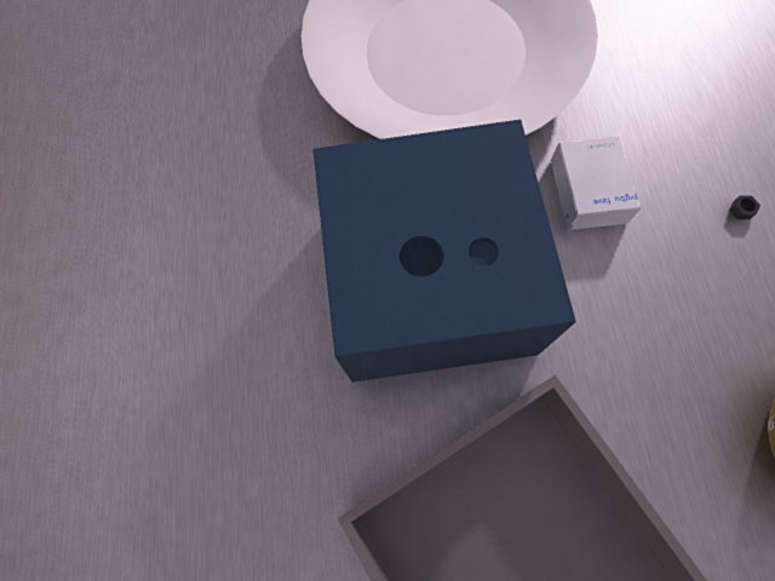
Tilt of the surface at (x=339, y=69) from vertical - 59 deg
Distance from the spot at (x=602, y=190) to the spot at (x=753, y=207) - 9.6 cm
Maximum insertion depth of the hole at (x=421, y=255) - 1.0 cm
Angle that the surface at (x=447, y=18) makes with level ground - 0 deg
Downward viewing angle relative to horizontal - 71 deg
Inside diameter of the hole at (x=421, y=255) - 2.1 cm
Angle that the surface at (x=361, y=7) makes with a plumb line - 65 deg
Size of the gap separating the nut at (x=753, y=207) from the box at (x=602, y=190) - 6.3 cm
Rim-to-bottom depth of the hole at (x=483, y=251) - 0.4 cm
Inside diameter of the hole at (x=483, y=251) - 1.4 cm
